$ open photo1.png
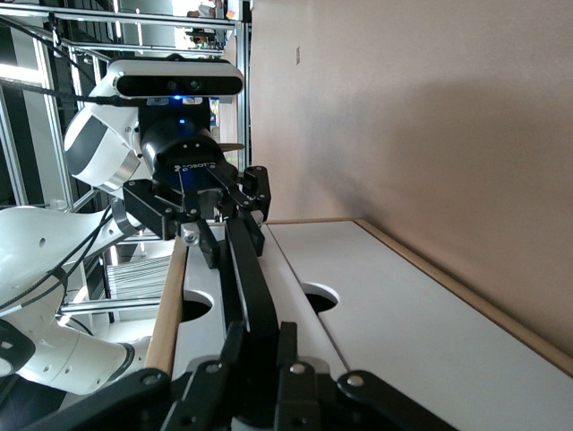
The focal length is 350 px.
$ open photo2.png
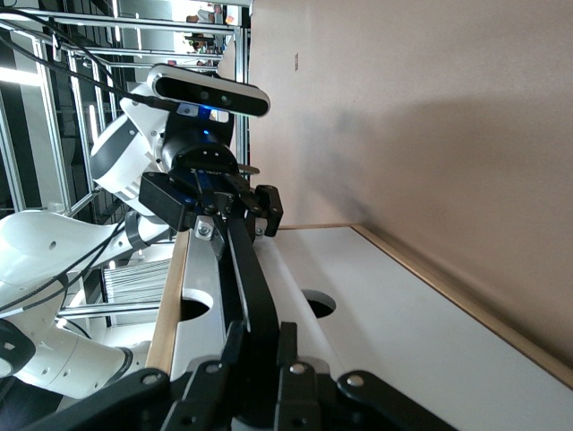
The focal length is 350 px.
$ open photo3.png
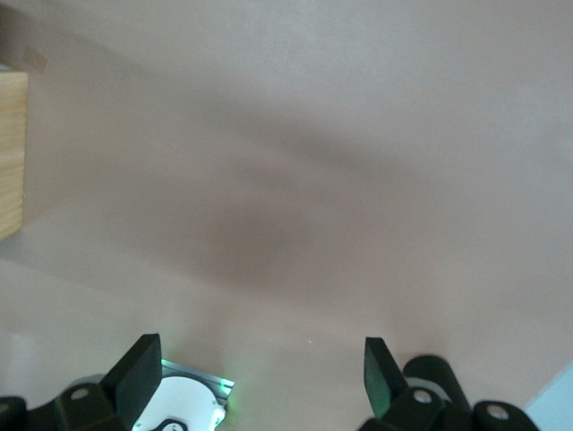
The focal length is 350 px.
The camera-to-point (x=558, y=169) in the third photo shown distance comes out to 50.3 centimetres.
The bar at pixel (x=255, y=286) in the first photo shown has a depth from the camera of 16.5 centimetres.
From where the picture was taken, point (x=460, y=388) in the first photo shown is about 14.3 centimetres away.
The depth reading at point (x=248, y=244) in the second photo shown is 20.6 centimetres.
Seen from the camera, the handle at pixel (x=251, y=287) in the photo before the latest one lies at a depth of 16.5 centimetres.
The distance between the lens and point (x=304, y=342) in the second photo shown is 17.0 centimetres.
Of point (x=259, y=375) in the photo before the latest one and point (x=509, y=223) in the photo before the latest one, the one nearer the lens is point (x=259, y=375) in the photo before the latest one.
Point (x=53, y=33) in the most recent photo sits 44.9 centimetres from the camera.
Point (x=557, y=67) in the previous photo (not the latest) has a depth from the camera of 16.9 centimetres.
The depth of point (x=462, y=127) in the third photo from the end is 23.4 centimetres.
